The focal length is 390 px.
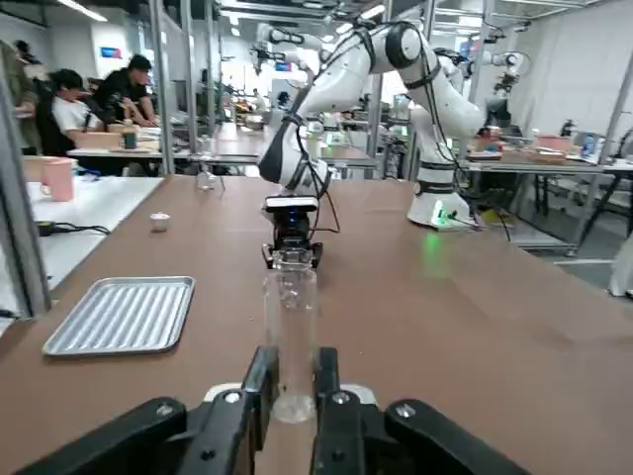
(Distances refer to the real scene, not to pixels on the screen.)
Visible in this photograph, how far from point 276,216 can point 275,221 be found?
0.057 feet

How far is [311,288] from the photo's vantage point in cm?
13.3

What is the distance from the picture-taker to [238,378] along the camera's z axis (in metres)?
0.561

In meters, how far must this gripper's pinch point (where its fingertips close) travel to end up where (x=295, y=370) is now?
0.025

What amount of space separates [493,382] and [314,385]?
0.551 meters

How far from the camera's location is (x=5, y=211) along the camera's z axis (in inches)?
23.42

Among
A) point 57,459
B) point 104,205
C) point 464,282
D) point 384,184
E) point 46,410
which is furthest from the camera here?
point 384,184

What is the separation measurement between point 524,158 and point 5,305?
10.579 feet

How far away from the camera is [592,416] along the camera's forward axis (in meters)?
0.527

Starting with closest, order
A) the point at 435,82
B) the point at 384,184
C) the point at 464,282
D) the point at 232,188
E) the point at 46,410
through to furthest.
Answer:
the point at 46,410
the point at 464,282
the point at 435,82
the point at 232,188
the point at 384,184

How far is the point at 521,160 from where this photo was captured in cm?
290.8

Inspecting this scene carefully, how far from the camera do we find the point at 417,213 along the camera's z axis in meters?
1.287

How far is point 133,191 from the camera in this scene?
1.521 metres

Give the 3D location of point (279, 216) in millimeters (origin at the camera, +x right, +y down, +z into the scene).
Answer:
(-87, -60, 870)

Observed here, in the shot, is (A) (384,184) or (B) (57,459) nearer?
(B) (57,459)

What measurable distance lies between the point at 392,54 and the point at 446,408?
79.8 centimetres

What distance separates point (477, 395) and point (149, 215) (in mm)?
1075

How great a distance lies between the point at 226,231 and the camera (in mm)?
1129

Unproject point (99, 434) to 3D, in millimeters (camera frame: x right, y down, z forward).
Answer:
(-54, 47, 93)

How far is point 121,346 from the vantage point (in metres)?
0.602

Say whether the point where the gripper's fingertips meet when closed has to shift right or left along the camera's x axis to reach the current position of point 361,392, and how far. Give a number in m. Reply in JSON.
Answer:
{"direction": "right", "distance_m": 0.028}

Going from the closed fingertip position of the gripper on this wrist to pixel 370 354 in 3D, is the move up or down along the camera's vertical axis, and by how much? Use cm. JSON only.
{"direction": "down", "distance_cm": 13.3}

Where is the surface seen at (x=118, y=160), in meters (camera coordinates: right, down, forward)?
(-1.235, -0.507, 2.356)

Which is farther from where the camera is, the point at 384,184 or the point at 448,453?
the point at 384,184

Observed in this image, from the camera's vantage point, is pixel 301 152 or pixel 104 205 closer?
pixel 301 152

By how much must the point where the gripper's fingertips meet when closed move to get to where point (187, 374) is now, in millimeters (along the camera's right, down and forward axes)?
(-184, 143, 406)

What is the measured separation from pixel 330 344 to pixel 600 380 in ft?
1.400
